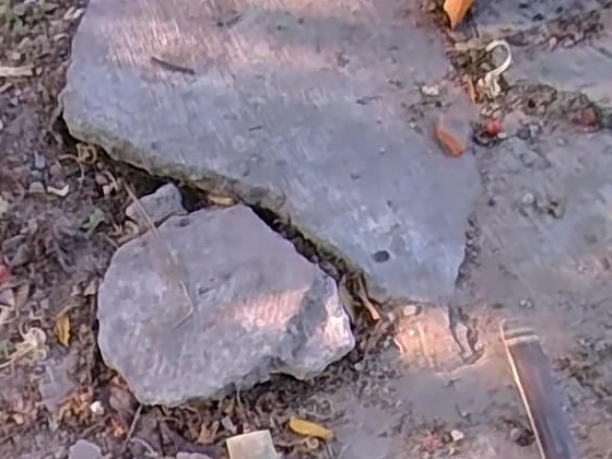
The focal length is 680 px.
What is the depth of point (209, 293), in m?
0.613
